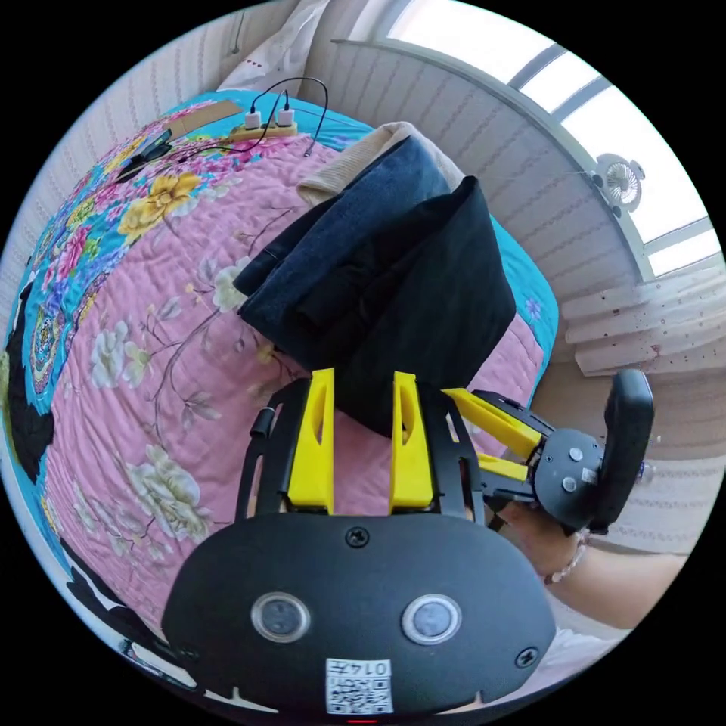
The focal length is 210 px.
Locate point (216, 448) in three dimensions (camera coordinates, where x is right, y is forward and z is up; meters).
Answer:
(-0.222, 0.254, -0.116)

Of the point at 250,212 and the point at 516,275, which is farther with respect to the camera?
the point at 516,275

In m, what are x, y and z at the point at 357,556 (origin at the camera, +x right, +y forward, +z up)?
(-0.003, 0.042, -0.048)

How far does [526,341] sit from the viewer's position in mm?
421

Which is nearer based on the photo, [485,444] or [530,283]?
[485,444]

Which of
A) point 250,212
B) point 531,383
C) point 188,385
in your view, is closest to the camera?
point 188,385

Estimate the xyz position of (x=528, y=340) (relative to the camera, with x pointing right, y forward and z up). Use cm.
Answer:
(39.1, 42.4, 7.0)

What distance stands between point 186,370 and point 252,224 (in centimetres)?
29.6

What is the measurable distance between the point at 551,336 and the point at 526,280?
0.171 m

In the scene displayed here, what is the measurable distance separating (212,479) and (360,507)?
0.755ft

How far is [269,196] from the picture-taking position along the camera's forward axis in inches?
13.36

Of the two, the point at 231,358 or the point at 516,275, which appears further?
the point at 516,275

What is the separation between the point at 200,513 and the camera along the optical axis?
0.224m

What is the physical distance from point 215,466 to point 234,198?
53.4 centimetres

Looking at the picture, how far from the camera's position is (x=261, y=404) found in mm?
279

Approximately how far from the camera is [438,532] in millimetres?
46

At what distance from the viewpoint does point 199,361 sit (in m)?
0.265

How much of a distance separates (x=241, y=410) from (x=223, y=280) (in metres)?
0.219

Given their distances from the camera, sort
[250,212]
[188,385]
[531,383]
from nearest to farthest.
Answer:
[188,385]
[250,212]
[531,383]

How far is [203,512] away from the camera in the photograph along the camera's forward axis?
0.226 meters

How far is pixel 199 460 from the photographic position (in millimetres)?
243

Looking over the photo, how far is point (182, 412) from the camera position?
0.247 m

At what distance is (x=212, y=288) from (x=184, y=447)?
259 millimetres
